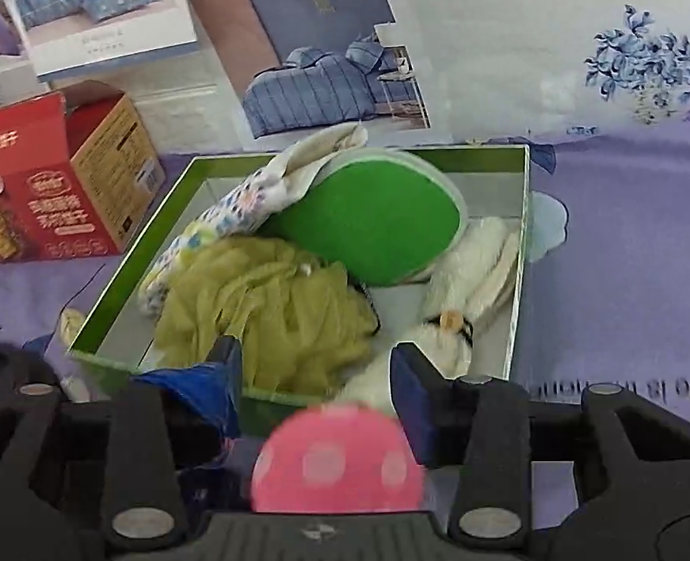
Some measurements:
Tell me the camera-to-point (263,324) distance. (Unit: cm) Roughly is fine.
32
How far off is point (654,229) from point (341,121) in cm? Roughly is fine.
29
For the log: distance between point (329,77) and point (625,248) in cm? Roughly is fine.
28
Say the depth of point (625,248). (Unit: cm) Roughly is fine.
39
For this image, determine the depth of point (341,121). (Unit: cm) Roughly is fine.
52
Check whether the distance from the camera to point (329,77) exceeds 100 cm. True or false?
False
